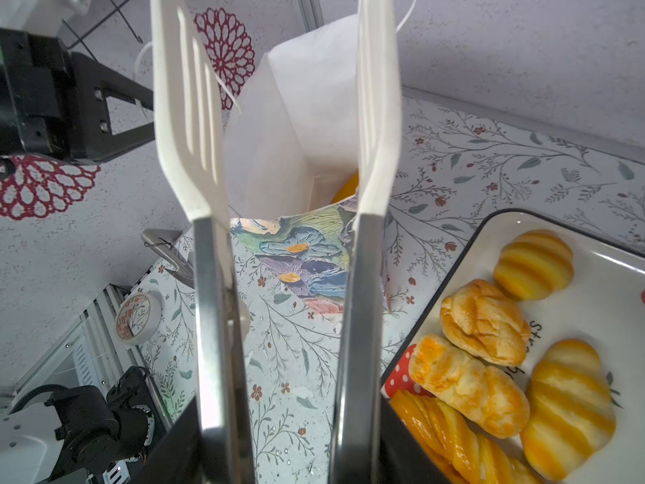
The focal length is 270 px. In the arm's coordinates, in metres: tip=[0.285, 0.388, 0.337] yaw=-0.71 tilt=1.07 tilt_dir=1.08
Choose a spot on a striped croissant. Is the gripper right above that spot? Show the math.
Striped croissant: at (468, 456)
Spot straight below the gripper: (286, 389)
Gap right in the picture ≈ 0.082 m
Gap up in the picture ≈ -0.040 m
Picture right, in the arm's axes = (cos(yaw), sin(yaw)) = (cos(-0.71), sin(-0.71)) = (0.758, -0.652)
Picture up, in the arm's axes = (-sin(yaw), cos(yaw)) = (0.652, 0.758)
Move = gap right * picture right + gap up * picture up = 0.082 * (0.758, -0.652) + (-0.040) * (0.652, 0.758) = (0.036, -0.084) m
Goal = tip + move = (0.285, 0.388) + (0.036, -0.084) = (0.321, 0.304) m
Length of the move = sqrt(0.036^2 + (-0.084)^2) = 0.091 m
Lined up (within 0.02 m)? 0.091 >= 0.02, so no
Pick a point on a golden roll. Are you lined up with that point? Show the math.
Golden roll: at (532, 271)
Spot straight below the gripper: (286, 389)
Gap right in the picture ≈ 0.201 m
Gap up in the picture ≈ 0.124 m
Picture right, in the arm's axes = (cos(yaw), sin(yaw)) = (cos(-0.71), sin(-0.71)) = (0.758, -0.652)
Picture up, in the arm's axes = (-sin(yaw), cos(yaw)) = (0.652, 0.758)
Move = gap right * picture right + gap up * picture up = 0.201 * (0.758, -0.652) + 0.124 * (0.652, 0.758) = (0.233, -0.037) m
Goal = tip + move = (0.285, 0.388) + (0.233, -0.037) = (0.518, 0.351) m
Length of the move = sqrt(0.233^2 + (-0.037)^2) = 0.236 m
Lined up (within 0.02 m)? 0.236 >= 0.02, so no
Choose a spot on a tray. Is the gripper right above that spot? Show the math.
Tray: at (600, 311)
Spot straight below the gripper: (286, 389)
Gap right in the picture ≈ 0.261 m
Gap up in the picture ≈ 0.085 m
Picture right, in the arm's axes = (cos(yaw), sin(yaw)) = (cos(-0.71), sin(-0.71)) = (0.758, -0.652)
Picture up, in the arm's axes = (-sin(yaw), cos(yaw)) = (0.652, 0.758)
Move = gap right * picture right + gap up * picture up = 0.261 * (0.758, -0.652) + 0.085 * (0.652, 0.758) = (0.253, -0.106) m
Goal = tip + move = (0.285, 0.388) + (0.253, -0.106) = (0.538, 0.282) m
Length of the move = sqrt(0.253^2 + (-0.106)^2) = 0.274 m
Lined up (within 0.02 m)? 0.274 >= 0.02, so no
